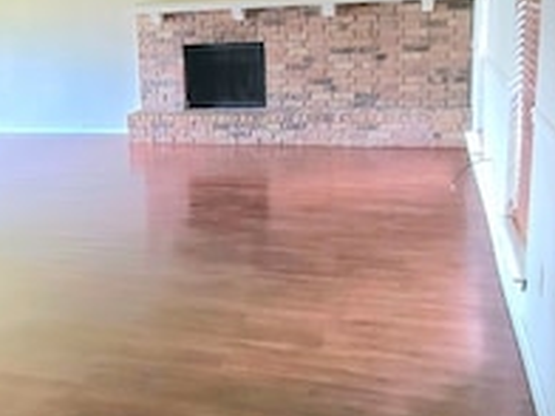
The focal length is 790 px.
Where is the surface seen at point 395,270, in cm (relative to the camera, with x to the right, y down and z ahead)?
(56, 31, 435)

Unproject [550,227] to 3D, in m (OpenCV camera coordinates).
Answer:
(0.84, 0.05, 2.81)

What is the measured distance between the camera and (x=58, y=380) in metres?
3.04

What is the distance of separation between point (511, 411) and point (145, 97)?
6136mm

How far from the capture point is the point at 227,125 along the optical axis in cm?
813

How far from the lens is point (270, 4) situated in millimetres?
7856

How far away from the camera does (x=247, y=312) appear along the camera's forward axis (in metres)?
3.73

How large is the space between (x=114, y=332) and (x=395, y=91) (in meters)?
5.10

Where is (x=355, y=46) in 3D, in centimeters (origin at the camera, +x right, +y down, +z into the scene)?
(70, -157, 788)

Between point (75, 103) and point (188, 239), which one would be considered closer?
point (188, 239)

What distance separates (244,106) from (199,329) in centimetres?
498

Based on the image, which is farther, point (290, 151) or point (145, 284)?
point (290, 151)

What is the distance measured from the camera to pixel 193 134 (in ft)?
26.9

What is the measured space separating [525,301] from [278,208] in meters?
2.41

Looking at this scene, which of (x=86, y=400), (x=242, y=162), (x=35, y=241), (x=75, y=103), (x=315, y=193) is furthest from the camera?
(x=75, y=103)

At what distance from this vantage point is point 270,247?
4.70 m

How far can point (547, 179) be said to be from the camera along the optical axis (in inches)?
113

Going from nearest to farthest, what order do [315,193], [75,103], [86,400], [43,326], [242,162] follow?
1. [86,400]
2. [43,326]
3. [315,193]
4. [242,162]
5. [75,103]

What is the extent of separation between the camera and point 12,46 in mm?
8635

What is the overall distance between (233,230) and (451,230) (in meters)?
1.28

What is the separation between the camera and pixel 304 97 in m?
8.13

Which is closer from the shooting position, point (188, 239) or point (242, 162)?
point (188, 239)

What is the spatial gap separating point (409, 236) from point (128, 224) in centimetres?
173
